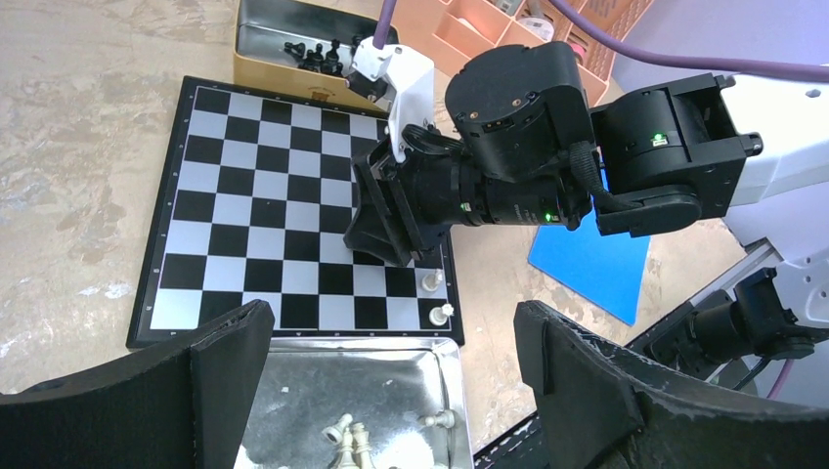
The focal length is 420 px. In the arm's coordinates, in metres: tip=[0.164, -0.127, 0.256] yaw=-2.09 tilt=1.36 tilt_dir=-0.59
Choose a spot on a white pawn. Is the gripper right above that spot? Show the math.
White pawn: pixel (441, 312)
Going straight down, the gripper lands at: (310, 406)
Gap right in the picture: about 0.111 m
Gap up in the picture: about 0.090 m
Picture right, in the arm's axes = (cos(yaw), sin(yaw)) = (cos(-2.09), sin(-2.09)) = (-0.496, -0.868)
Picture up, in the arm's axes = (-sin(yaw), cos(yaw)) = (0.868, -0.496)
Move = gap right * picture right + gap up * picture up = 0.111 * (-0.496, -0.868) + 0.090 * (0.868, -0.496) = (0.023, -0.141) m
Target = tip + move = (0.164, -0.127) + (0.023, -0.141) = (0.187, -0.268) m
Length of the move = sqrt(0.023^2 + (-0.141)^2) = 0.143 m
Lined up (within 0.02 m)? 0.143 >= 0.02, so no
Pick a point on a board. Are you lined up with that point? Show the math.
Board: pixel (257, 200)
Going straight down, the gripper lands at: (310, 406)
Gap right in the picture: about -0.075 m
Gap up in the picture: about 0.177 m
Picture right, in the arm's axes = (cos(yaw), sin(yaw)) = (cos(-2.09), sin(-2.09)) = (-0.496, -0.868)
Picture up, in the arm's axes = (-sin(yaw), cos(yaw)) = (0.868, -0.496)
Move = gap right * picture right + gap up * picture up = -0.075 * (-0.496, -0.868) + 0.177 * (0.868, -0.496) = (0.191, -0.023) m
Target = tip + move = (0.164, -0.127) + (0.191, -0.023) = (0.355, -0.150) m
Length of the move = sqrt(0.191^2 + (-0.023)^2) = 0.192 m
Lined up (within 0.02 m)? 0.192 >= 0.02, so no
